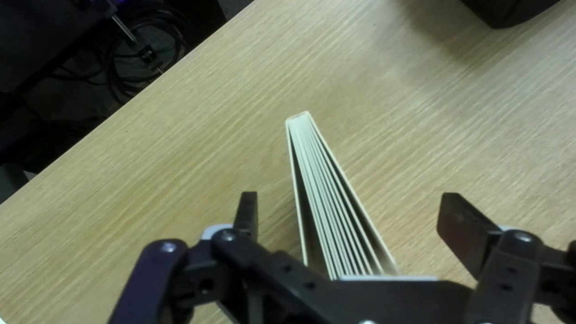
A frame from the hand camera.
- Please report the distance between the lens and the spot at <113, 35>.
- 0.443 meters
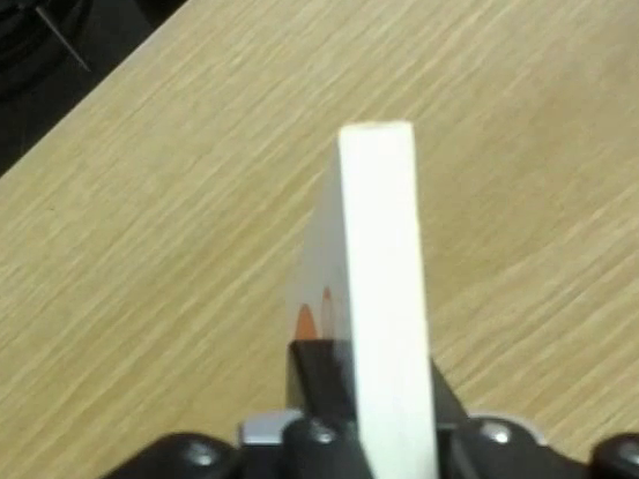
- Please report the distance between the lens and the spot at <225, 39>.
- 0.337 meters
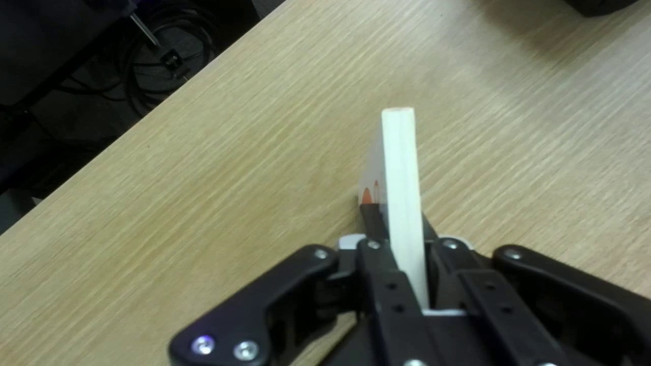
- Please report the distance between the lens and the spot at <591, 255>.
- 0.218 meters
